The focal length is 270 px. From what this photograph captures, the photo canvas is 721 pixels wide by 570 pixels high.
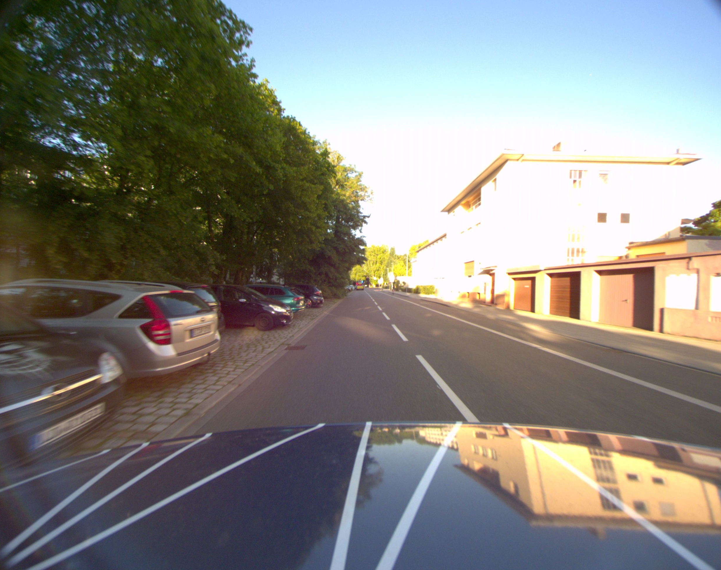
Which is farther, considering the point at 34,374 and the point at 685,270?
the point at 685,270

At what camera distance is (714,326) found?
23.6ft

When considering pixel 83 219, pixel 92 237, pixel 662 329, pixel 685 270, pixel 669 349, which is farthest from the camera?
pixel 662 329

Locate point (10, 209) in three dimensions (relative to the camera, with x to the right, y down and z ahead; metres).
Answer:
(-7.57, -1.63, 6.06)

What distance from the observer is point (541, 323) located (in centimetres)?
1264

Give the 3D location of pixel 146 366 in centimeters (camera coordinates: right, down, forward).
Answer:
(-275, 105, 352)

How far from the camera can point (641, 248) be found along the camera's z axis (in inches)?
664

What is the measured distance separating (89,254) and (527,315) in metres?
19.5

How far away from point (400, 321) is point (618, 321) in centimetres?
877

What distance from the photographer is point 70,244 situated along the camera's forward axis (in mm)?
5814

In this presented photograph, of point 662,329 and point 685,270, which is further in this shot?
point 662,329

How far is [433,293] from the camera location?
39.8 meters

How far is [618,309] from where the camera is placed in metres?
10.4

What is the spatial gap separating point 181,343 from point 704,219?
6137cm

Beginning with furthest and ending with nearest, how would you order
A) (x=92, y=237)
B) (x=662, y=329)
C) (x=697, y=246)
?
1. (x=697, y=246)
2. (x=662, y=329)
3. (x=92, y=237)

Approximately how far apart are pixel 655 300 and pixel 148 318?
1387cm

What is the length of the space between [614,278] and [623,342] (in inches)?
142

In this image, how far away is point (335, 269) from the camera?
28426mm

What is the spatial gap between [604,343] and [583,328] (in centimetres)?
336

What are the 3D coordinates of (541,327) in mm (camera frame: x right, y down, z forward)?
(8087, 1891, 11587)

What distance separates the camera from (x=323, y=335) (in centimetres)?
909

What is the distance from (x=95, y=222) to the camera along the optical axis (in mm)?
6609

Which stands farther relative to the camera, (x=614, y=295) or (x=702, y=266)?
(x=614, y=295)
